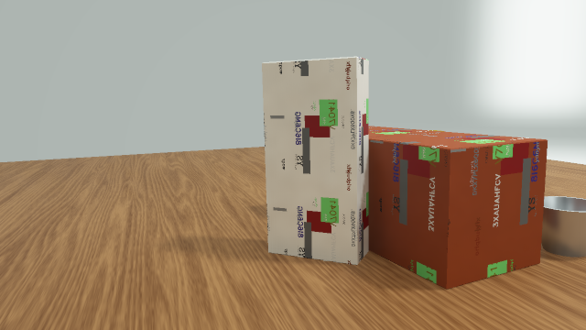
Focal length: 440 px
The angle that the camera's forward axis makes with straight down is 81°.
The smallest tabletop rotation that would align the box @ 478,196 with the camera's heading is 26°.
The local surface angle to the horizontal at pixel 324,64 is 89°.
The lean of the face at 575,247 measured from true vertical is 17°.
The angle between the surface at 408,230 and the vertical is 0°.
